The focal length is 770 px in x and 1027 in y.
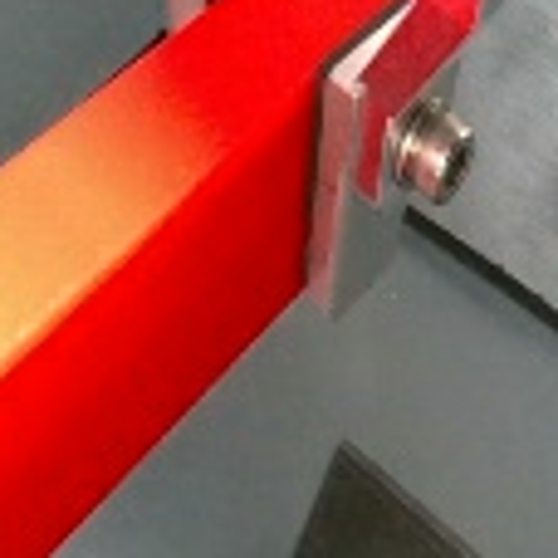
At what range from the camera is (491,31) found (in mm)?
371

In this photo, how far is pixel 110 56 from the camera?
421 mm

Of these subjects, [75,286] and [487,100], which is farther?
[487,100]

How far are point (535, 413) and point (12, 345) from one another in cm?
27.7

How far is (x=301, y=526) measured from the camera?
30.2cm

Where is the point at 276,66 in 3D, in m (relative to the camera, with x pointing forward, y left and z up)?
(0.136, 0.001, 0.027)

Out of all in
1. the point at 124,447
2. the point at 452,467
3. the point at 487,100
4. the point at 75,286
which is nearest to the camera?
the point at 75,286

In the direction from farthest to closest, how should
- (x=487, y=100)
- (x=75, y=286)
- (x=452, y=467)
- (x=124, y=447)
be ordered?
(x=487, y=100)
(x=452, y=467)
(x=124, y=447)
(x=75, y=286)

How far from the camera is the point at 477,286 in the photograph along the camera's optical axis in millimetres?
372

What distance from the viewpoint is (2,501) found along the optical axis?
0.114 m

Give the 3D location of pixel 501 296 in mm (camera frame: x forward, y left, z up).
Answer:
(370, -105, -7)

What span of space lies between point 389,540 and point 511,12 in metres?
0.201

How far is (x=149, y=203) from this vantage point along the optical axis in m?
0.119

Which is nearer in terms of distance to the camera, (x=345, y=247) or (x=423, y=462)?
(x=345, y=247)

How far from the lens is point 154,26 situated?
1.441ft

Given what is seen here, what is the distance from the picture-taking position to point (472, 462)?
32.2 cm

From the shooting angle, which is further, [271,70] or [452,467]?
[452,467]

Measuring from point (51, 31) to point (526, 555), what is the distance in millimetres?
296

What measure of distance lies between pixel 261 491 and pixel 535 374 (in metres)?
0.132

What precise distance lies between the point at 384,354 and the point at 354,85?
227mm

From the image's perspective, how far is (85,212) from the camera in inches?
4.63

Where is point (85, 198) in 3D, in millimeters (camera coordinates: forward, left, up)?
(119, 30, 9)

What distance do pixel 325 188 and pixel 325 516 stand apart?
0.526 feet
